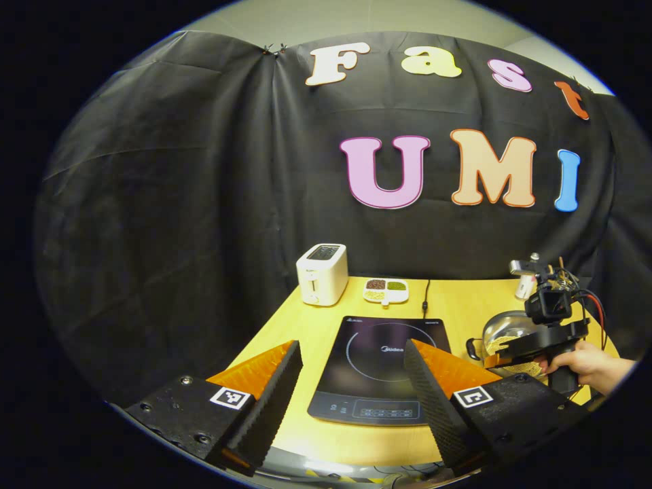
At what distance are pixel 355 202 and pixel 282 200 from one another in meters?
0.32

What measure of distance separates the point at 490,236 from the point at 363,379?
0.71 meters

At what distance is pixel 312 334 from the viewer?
521 mm

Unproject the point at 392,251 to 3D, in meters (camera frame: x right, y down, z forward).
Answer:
(0.255, 0.031, 0.811)

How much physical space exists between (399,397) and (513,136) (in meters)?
0.97

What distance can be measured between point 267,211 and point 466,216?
0.78m

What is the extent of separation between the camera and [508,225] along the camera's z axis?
23.44 inches

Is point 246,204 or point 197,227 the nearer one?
point 197,227

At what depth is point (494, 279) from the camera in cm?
68.6

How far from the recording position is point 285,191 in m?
0.89

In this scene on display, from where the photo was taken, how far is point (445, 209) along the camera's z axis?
683mm

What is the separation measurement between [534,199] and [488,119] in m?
0.38

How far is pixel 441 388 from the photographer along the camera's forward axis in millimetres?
67

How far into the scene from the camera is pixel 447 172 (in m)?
0.64

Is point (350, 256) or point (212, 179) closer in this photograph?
point (212, 179)

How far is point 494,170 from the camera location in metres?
0.56

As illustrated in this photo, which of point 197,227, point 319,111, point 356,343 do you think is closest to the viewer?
point 356,343

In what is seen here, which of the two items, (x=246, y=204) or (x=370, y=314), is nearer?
(x=370, y=314)

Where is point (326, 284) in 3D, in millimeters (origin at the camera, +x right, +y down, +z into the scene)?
(0, 134, 627)

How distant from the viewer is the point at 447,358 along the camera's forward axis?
0.10 m

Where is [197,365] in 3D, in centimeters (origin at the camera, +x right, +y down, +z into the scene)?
(-43.5, 43.2, 50.9)

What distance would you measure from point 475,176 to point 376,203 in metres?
0.39

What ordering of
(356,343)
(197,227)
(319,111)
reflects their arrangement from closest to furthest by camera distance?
(356,343), (197,227), (319,111)
